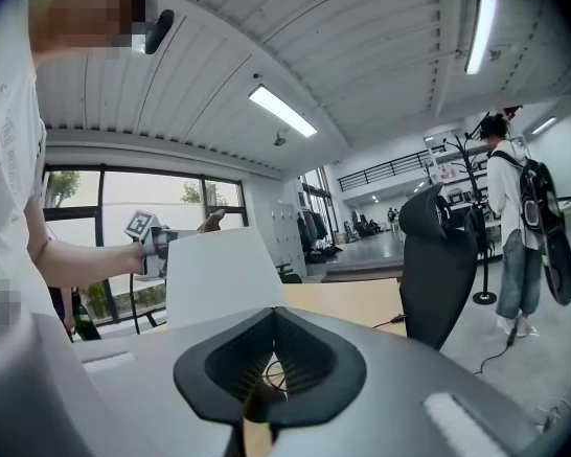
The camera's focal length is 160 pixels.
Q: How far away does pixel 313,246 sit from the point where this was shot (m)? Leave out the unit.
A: 3.995
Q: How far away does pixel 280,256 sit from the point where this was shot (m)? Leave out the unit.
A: 2.801
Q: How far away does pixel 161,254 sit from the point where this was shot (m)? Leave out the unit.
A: 0.281
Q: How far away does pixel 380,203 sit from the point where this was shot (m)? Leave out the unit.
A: 4.649
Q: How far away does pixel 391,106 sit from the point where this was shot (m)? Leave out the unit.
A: 1.975
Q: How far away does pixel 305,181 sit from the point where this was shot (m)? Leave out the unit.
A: 4.780
